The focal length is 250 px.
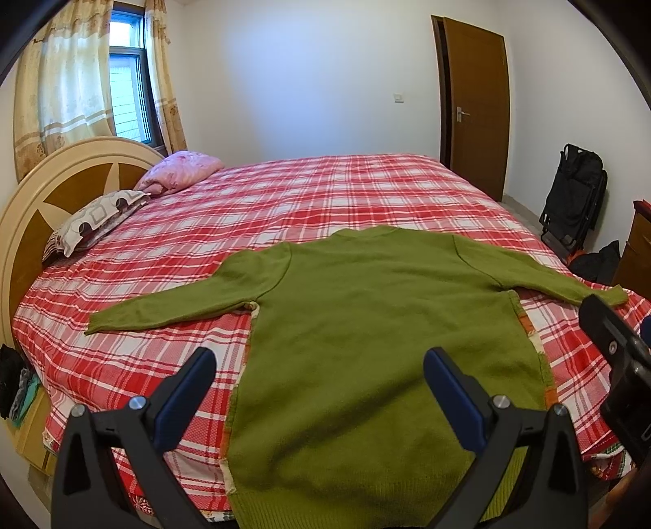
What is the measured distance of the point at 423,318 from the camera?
31.1 cm

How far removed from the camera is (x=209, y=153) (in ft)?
7.048

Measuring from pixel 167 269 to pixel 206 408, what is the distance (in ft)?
1.246

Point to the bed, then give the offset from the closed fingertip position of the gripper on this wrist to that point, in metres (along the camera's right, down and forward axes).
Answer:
[325,191], offset (0.025, -0.314, 0.644)

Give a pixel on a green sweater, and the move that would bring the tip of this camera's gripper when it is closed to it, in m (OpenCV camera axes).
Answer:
[366, 325], offset (0.062, 0.028, 0.184)

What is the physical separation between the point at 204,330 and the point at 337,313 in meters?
0.195

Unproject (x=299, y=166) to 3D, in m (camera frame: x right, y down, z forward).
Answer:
(-0.099, -0.583, 1.216)

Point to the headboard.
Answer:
[24, 212]

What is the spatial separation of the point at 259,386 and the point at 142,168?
1793 millimetres

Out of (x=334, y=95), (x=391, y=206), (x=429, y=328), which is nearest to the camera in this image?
(x=429, y=328)

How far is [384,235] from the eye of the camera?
49.2 centimetres

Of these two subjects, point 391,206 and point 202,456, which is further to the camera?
point 391,206

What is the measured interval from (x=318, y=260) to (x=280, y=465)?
13.11 inches

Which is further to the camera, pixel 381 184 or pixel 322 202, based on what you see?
pixel 381 184

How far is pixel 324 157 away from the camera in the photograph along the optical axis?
137.0 centimetres

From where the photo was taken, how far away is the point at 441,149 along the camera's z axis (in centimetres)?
205.1

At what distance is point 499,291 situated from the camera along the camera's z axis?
0.319m

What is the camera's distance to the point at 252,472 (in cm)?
17.8

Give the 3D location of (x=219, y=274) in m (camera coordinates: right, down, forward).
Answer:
(-0.185, -0.005, 0.440)

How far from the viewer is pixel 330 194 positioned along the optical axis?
73.2 cm
